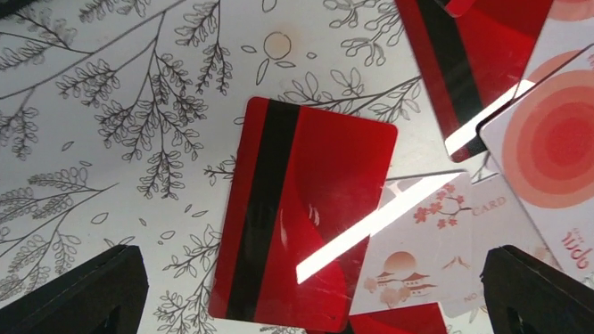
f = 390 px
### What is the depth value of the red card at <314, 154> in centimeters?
Roughly 13.7 centimeters.

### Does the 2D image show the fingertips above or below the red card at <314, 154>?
In the 2D image, the fingertips are below the red card at <314, 154>.

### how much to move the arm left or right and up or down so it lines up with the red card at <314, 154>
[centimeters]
Move 0.1 centimeters to the left and 0.5 centimeters up to align with the red card at <314, 154>.

